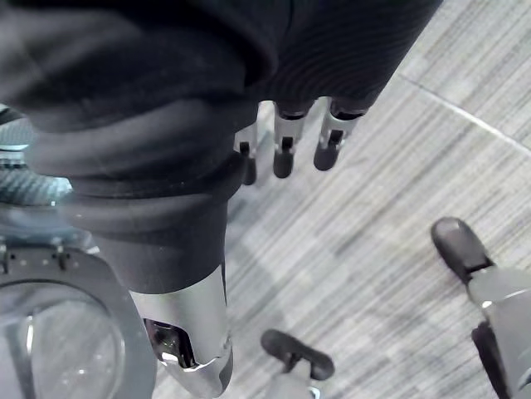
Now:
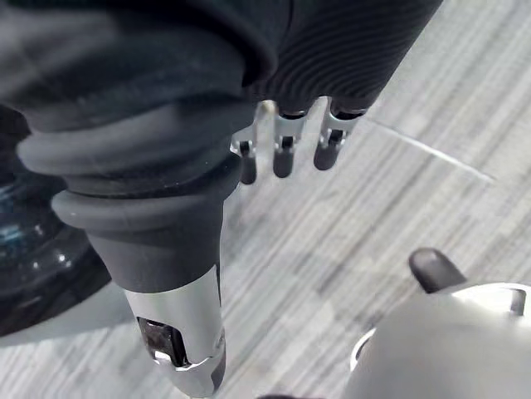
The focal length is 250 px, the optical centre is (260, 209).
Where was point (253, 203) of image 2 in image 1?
hidden
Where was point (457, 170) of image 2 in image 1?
[496, 142]
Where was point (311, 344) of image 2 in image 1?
[325, 297]
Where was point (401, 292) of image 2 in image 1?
[417, 258]
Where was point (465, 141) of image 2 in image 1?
[510, 111]
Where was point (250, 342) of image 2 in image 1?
[270, 290]
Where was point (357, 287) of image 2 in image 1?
[374, 250]
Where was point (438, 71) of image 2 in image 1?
[492, 32]
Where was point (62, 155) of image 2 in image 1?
on the gripper
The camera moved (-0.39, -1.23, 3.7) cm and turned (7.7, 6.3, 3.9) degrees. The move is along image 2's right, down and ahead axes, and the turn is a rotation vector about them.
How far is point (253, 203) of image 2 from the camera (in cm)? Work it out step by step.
In image 1: hidden, so can't triangulate
Depth ≈ 65.6 cm
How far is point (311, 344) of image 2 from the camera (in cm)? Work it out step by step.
In image 1: (325, 297)
Lens distortion: small
Without the rotation = (325, 297) rotated by (-7.7, -6.3, -3.9) degrees = (306, 330)
Parallax in y = 330 − 344 = -14 px
Pixels from centre = 330 − 209 = 121 px
Depth = (focal length × move down − pixels from centre × move ahead) / parallax = (250 × (-1.23) − 121 × 3.7) / (-14) = (-307.5 − 447.7) / (-14) = -755.2 / (-14) = 53.9 cm
